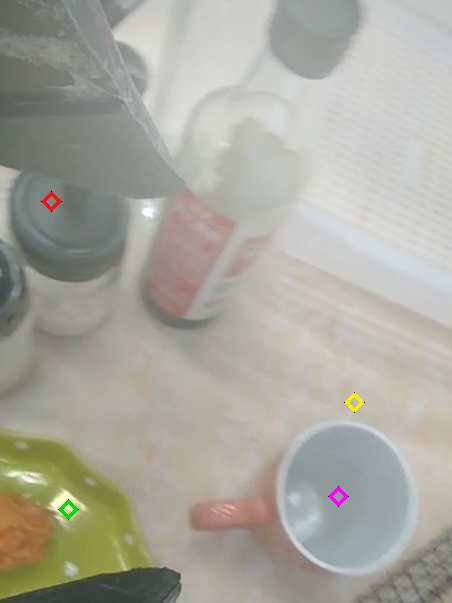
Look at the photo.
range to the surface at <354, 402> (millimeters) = 454
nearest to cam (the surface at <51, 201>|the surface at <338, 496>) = surface at <51, 201>
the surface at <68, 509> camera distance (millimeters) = 364
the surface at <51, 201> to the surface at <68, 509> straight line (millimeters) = 177
